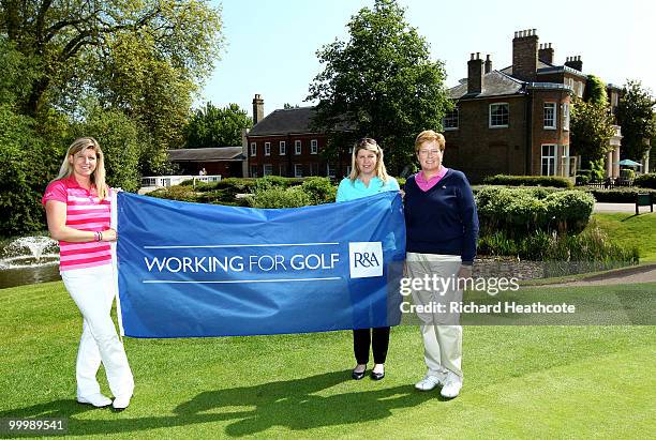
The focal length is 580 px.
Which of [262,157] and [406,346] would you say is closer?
[406,346]

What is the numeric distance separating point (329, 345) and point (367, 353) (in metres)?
1.19

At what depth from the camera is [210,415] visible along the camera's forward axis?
5105 mm

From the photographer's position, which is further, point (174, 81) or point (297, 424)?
point (174, 81)

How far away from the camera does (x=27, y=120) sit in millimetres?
29328

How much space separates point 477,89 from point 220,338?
1779 inches

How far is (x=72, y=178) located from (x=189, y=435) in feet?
8.27

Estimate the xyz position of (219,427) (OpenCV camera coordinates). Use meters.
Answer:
(-0.91, 1.74, 4.84)

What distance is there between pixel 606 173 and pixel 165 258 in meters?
62.1

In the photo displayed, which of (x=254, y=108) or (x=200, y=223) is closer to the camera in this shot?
(x=200, y=223)

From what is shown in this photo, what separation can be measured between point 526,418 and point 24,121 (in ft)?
97.1

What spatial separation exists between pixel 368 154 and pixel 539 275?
332 inches

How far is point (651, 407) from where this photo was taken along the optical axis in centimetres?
478

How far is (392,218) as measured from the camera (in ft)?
19.8

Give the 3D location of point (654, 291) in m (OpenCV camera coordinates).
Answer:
(5.42, 1.19, 9.62)

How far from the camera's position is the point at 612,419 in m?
4.55

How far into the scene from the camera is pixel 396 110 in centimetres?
4406

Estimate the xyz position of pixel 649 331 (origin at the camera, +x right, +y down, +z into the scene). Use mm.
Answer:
(3983, 1383, 7191)

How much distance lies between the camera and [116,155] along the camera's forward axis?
108 feet

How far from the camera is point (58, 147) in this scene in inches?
1300

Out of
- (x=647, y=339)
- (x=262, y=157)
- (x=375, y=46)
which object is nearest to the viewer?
(x=647, y=339)

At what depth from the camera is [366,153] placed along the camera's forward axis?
6.01 m

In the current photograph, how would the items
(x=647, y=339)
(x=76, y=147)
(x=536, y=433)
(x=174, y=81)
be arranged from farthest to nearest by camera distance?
(x=174, y=81), (x=647, y=339), (x=76, y=147), (x=536, y=433)
